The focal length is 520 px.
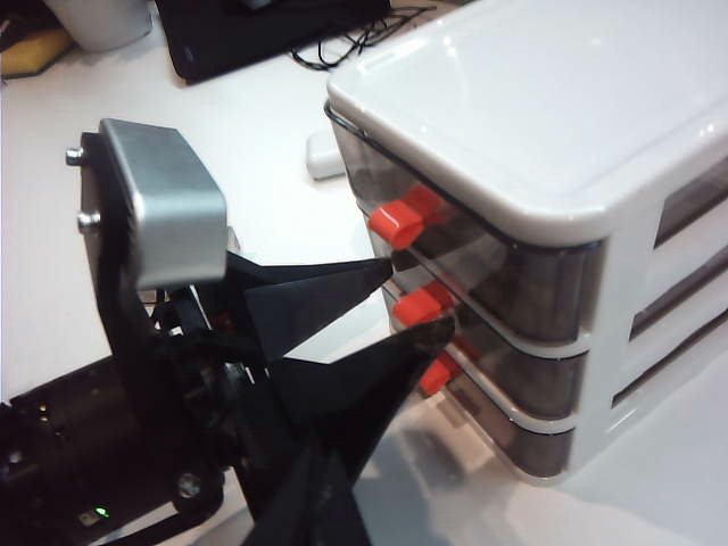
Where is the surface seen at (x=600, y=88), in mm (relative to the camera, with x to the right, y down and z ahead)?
(74, -59, 167)

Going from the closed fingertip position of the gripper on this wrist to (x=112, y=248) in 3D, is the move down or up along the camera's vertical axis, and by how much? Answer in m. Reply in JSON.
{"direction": "up", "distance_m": 0.043}

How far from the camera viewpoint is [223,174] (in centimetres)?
48.0

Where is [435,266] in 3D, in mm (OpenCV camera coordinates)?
(26, -2, 204)

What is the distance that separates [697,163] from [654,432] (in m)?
0.15

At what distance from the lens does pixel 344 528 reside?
0.08 metres

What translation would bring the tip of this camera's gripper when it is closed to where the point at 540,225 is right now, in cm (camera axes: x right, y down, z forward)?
(5.3, -4.9, 3.8)

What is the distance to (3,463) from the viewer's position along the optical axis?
0.16 meters

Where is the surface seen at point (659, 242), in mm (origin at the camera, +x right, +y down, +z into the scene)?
(94, -9, 170)

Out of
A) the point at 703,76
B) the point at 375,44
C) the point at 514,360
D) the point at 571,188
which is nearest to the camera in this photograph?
the point at 571,188

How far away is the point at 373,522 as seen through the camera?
0.24 meters

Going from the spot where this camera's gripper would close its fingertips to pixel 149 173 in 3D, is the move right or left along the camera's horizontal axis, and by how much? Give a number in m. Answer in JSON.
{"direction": "left", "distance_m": 0.043}

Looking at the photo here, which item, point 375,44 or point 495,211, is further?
point 375,44

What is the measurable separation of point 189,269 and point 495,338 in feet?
0.38

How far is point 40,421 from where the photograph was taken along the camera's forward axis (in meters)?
0.17

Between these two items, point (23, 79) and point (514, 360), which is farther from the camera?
point (23, 79)

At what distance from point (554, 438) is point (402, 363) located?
0.07 meters

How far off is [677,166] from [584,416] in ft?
0.35

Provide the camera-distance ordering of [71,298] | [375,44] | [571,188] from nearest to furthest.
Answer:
[571,188]
[71,298]
[375,44]

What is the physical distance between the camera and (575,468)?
0.24 metres

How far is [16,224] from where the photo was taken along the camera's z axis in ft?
1.59

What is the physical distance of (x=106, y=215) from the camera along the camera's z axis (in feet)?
0.40

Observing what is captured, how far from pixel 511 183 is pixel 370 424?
0.10 metres

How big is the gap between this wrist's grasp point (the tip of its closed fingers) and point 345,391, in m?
0.09

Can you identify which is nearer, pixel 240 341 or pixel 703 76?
pixel 703 76

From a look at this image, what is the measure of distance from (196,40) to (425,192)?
62.0cm

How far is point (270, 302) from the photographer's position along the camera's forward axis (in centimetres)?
22.8
